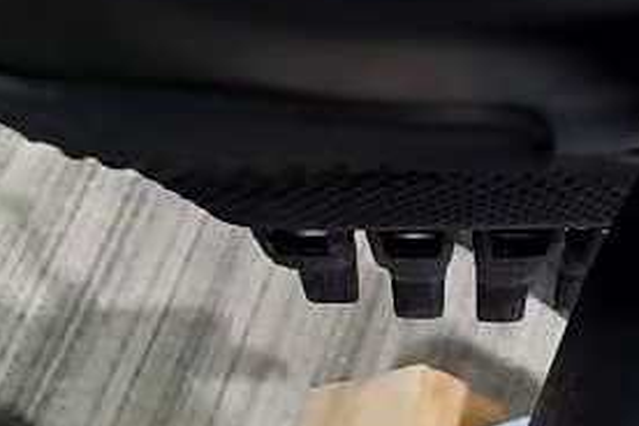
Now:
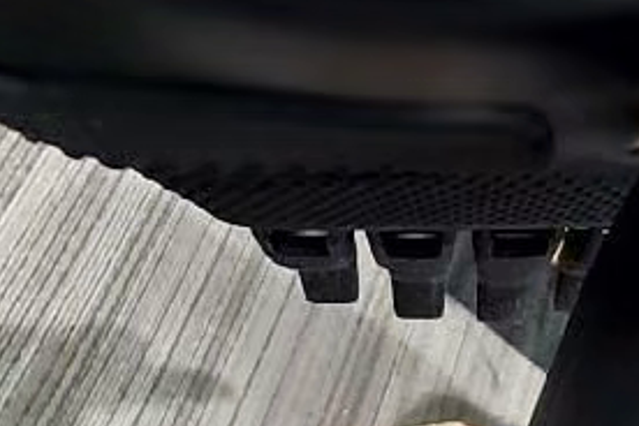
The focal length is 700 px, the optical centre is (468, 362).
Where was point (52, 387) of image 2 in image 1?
[56, 341]
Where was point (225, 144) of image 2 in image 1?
on the gripper
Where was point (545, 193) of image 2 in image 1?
on the gripper
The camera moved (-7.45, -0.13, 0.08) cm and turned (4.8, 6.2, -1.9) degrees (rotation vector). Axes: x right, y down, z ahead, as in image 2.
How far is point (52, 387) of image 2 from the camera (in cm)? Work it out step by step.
Same point in image 1: (56, 341)
Lens distortion: small
Corrected for the turn = (56, 341) rotated by (-4.8, -6.2, 1.9) degrees = (-53, 384)
Parallax in x = -53 − 52 = -105 px
Pixels from centre = -53 − 468 = -521 px
Depth = (focal length × move right − pixels from centre × move ahead) / parallax = (700 × (-7.45) − (-521) × 0.08) / (-105) = (-5215 − (-41.68)) / (-105) = -5173.32 / (-105) = 49.3 cm
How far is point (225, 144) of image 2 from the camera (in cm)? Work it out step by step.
Same point in image 1: it moves with the camera, so can't triangulate
Depth by eye ≈ 6.7 cm
